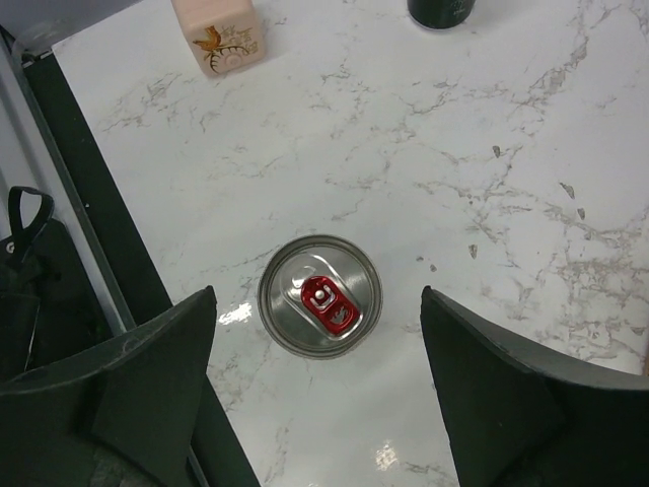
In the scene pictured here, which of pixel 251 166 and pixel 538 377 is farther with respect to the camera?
pixel 251 166

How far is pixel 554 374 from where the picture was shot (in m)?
0.072

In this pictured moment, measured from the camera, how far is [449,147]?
1.045 feet

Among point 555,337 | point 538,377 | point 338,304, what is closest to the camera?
point 538,377

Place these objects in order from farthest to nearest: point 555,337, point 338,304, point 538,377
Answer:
point 555,337 > point 338,304 > point 538,377

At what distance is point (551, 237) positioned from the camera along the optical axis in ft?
0.980

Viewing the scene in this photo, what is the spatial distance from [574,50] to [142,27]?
1.248 feet

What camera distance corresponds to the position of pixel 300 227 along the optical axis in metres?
0.308

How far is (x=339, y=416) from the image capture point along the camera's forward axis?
0.907ft

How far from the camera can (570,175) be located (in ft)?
1.016

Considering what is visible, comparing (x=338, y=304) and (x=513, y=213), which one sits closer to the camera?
(x=338, y=304)

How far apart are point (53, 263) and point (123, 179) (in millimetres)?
83

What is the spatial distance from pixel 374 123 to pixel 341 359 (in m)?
0.189

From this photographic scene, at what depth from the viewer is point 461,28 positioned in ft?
1.127

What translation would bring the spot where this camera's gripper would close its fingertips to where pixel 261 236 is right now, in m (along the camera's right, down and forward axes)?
(-0.046, -0.027, 0.159)

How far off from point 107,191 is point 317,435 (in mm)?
253

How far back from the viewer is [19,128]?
1.096ft

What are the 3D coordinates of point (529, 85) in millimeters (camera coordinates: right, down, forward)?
(173, -133, 329)

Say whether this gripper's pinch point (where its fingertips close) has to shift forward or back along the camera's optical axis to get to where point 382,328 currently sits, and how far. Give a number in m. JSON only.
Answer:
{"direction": "forward", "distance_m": 0.140}

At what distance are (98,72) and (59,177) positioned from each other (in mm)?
102

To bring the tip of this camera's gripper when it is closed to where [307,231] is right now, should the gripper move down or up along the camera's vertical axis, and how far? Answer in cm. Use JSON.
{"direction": "up", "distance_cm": 3.1}

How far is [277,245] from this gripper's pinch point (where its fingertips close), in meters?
0.162

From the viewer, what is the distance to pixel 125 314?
11.76 inches

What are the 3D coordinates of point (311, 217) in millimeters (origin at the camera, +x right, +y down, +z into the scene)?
(-9, -21, 310)

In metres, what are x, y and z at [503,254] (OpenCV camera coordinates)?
(0.136, 0.007, 0.297)

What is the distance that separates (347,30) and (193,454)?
361 mm

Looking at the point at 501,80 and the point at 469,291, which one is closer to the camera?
the point at 469,291
